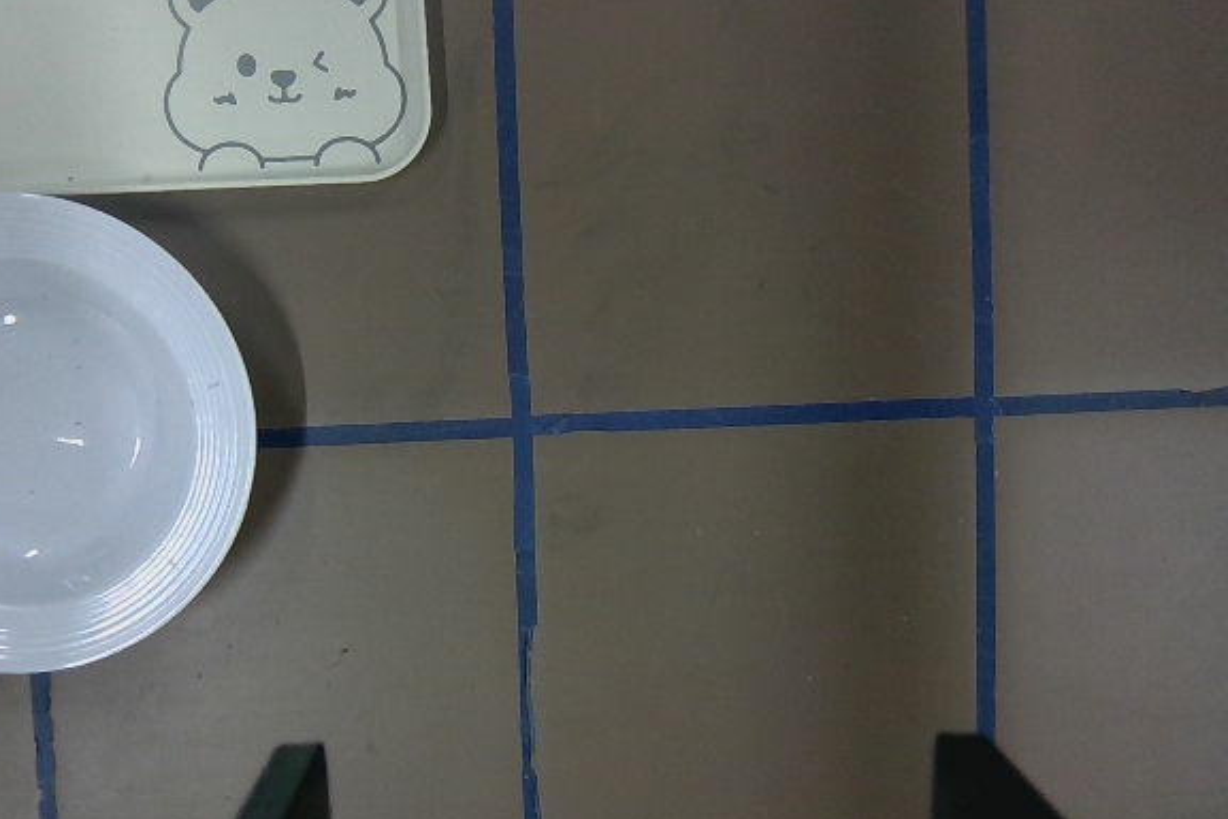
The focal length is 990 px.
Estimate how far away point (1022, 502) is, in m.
0.51
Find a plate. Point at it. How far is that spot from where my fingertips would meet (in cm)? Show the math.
Where the fingertips would meet: at (623, 760), depth ~ 16.0 cm
Plate: at (60, 419), depth ~ 48.5 cm
Ahead = object depth - fingertip depth = 48.5 - 16.0 = 32.5 cm
Right of the fingertips ~ -25.1 cm
Down from the fingertips ~ -5.0 cm
Total distance = sqrt(ahead**2 + right**2 + down**2) = sqrt(32.5**2 + (-25.1)**2 + (-5.0)**2) = 41.4 cm
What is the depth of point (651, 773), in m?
0.51
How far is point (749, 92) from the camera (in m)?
0.49
